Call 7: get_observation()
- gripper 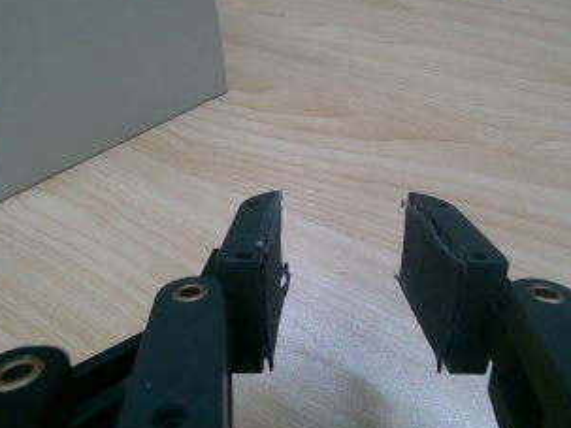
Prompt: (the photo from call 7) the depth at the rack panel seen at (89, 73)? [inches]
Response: 6.9

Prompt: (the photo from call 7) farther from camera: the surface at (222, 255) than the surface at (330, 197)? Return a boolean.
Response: False

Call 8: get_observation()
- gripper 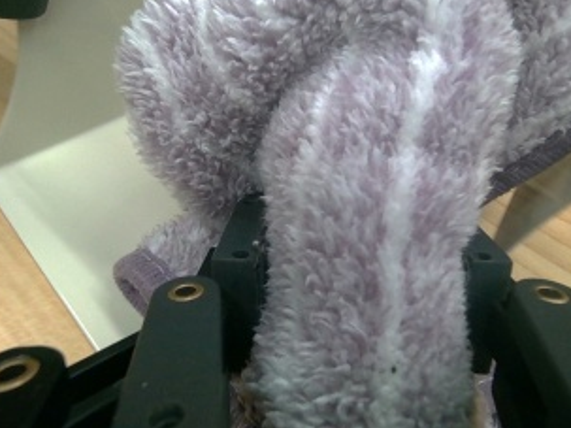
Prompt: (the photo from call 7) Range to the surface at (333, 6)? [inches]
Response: 12.7

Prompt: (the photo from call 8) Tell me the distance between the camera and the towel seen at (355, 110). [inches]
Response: 2.8

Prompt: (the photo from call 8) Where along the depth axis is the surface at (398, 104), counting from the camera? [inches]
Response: 2.7

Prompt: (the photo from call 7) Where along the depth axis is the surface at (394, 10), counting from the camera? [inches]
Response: 12.5

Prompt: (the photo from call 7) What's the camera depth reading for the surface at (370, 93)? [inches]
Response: 9.3

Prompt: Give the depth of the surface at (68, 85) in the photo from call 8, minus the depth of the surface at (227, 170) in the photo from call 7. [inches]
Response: -2.0

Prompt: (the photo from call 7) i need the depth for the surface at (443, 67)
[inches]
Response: 10.1

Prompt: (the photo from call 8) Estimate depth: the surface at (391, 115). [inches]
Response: 2.7

